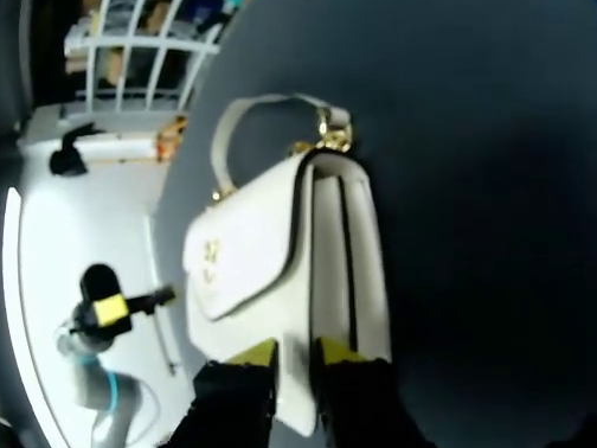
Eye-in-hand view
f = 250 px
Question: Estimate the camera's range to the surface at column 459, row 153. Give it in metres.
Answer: The z-distance from the camera to the surface at column 459, row 153 is 0.10 m.

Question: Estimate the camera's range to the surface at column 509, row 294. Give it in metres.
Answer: The z-distance from the camera to the surface at column 509, row 294 is 0.08 m.

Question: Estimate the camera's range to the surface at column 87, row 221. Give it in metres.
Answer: The z-distance from the camera to the surface at column 87, row 221 is 2.01 m.

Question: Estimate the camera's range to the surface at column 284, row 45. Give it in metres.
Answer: The z-distance from the camera to the surface at column 284, row 45 is 0.19 m.

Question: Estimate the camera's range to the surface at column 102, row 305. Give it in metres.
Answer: The z-distance from the camera to the surface at column 102, row 305 is 0.20 m.

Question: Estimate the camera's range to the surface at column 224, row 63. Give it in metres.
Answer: The z-distance from the camera to the surface at column 224, row 63 is 0.29 m.

